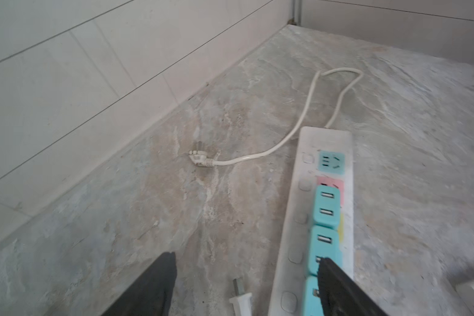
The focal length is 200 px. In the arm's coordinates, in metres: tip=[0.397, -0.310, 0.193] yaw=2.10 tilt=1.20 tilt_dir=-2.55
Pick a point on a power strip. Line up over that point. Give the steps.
Power strip: at (323, 143)
Going straight down, the gripper lands at: (272, 301)
Gap right in the image: about 0.092 m
Gap up in the image: about 0.180 m
Image right, in the arm's axes = (cos(yaw), sin(yaw)) = (cos(2.10), sin(2.10)) = (-0.505, 0.863)
Image up, in the arm's axes = (-sin(yaw), cos(yaw)) = (-0.863, -0.505)
Move = gap right * image right + gap up * image up = 0.092 * (-0.505, 0.863) + 0.180 * (-0.863, -0.505) = (-0.202, -0.012) m
Goal = tip + move = (0.397, -0.310) + (-0.202, -0.012) = (0.195, -0.322) m
Distance to move = sqrt((-0.202)^2 + (-0.012)^2) = 0.202 m
Lined up to begin with (within 0.02 m)? 0.202 >= 0.02, so no
